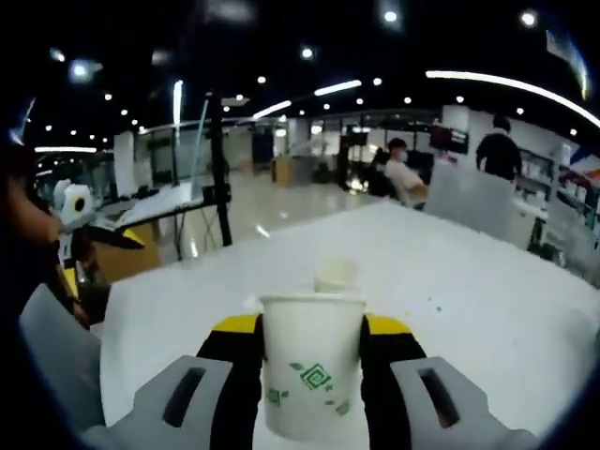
How far from the white table at (450, 281) is the paper cup at (312, 366) (centimetres)? Round it.

~45 centimetres

Give the range difference of the white table at (450, 281) relative to the paper cup at (312, 366). Answer in centimetres. Round it.

~29 centimetres

Between the surface at (244, 151) and the surface at (185, 281), which is at greater depth?

The surface at (244, 151)

Who's farther from the camera here, the surface at (277, 311) or the surface at (355, 107)?

The surface at (355, 107)

Tell me the distance from the camera to the surface at (397, 263). Answer in centimetres. Round it.

~46 centimetres

If I'm looking through this camera, how far away is the surface at (262, 229) (centimetres)? Round it.

~285 centimetres

Could you tell me how far apart the surface at (244, 151) and the surface at (262, 229) really are (centimetres)? Round it.

~353 centimetres

